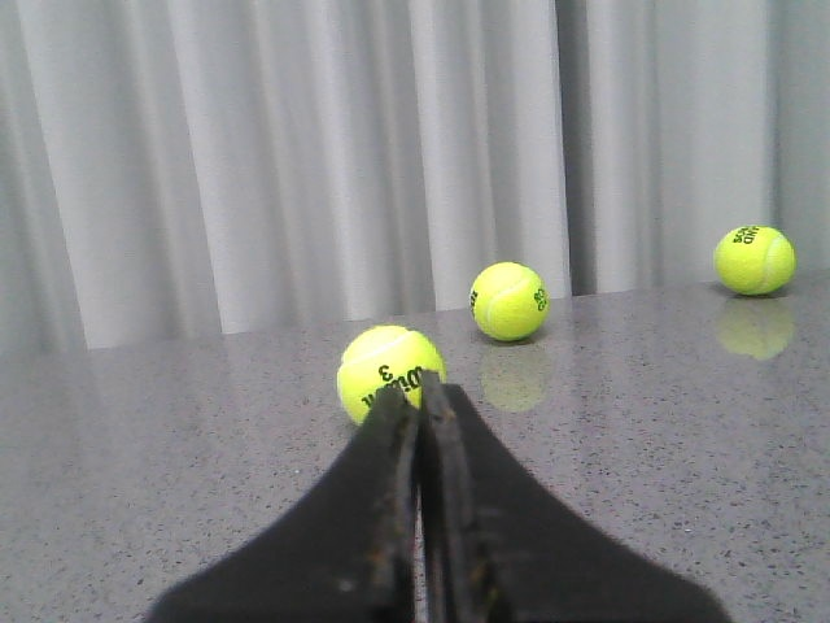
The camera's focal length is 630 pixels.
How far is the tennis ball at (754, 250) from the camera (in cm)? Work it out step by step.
Actual size ≈ 6.3 cm
Edge pixels: (754, 226), (754, 293)
Apparent size = 293 - 226 = 67 px
Depth = focal length × actual size / apparent size = 630 × 6.3 / 67 = 59.2 cm
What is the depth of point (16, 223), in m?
0.676
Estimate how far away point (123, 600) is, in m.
0.277
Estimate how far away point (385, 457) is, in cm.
9.0
